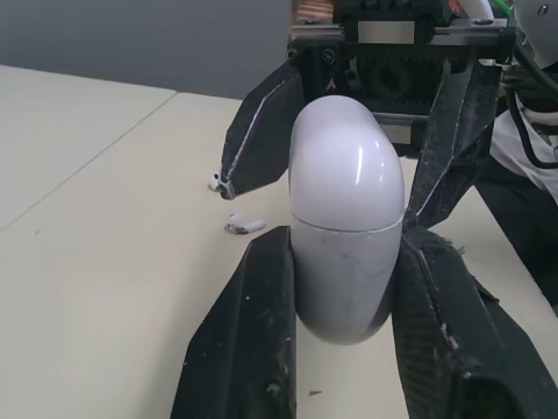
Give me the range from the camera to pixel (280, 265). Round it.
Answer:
0.08 m
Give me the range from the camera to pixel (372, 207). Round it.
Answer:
0.07 m
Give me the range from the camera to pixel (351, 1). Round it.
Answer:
0.15 m
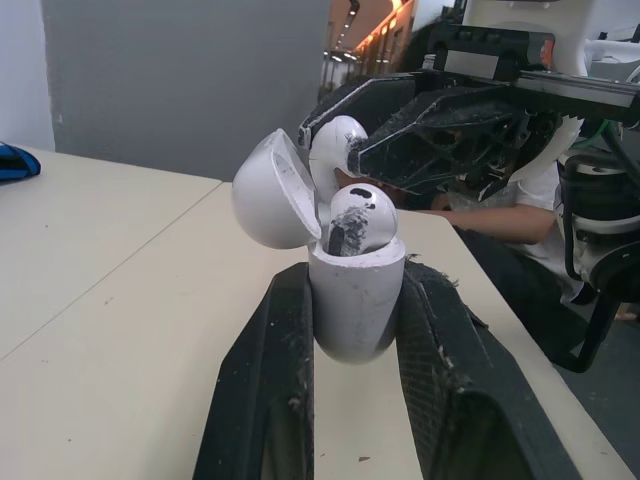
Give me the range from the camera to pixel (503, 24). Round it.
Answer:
0.14 m
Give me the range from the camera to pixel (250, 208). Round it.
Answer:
0.08 m
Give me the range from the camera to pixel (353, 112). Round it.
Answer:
0.11 m
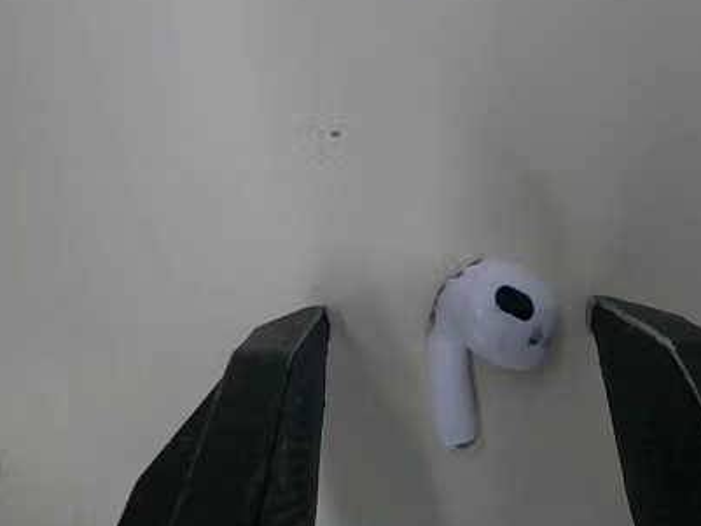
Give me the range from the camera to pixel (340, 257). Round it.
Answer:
0.11 m
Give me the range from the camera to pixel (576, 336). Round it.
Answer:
0.10 m
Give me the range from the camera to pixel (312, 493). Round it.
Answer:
0.09 m
